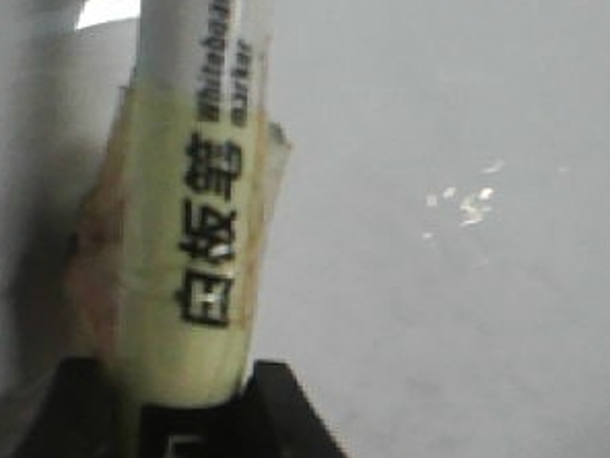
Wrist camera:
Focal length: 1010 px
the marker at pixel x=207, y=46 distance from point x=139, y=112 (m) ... 0.010
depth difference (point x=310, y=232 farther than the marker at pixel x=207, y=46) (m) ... 0.059
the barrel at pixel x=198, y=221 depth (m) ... 0.098
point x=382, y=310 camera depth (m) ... 0.168
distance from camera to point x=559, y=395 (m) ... 0.210
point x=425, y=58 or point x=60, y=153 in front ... point x=60, y=153
